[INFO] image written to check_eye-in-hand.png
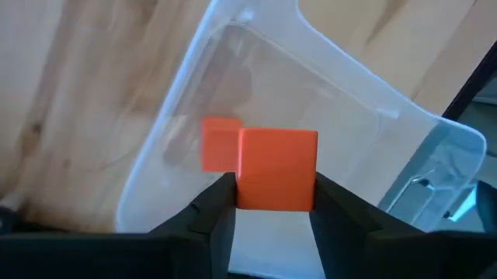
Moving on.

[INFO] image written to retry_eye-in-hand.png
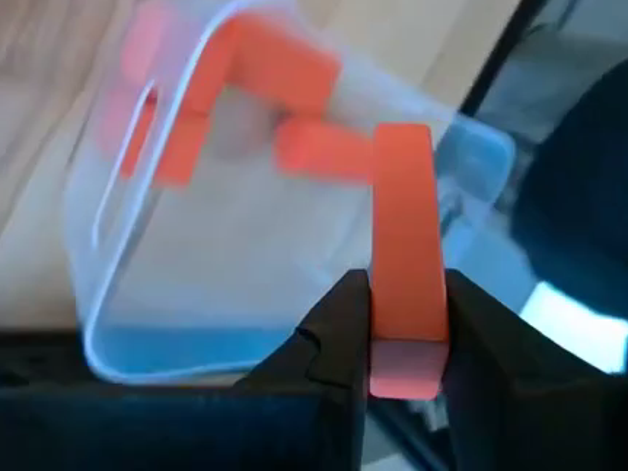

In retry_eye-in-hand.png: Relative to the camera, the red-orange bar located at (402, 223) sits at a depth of 99 millimeters.
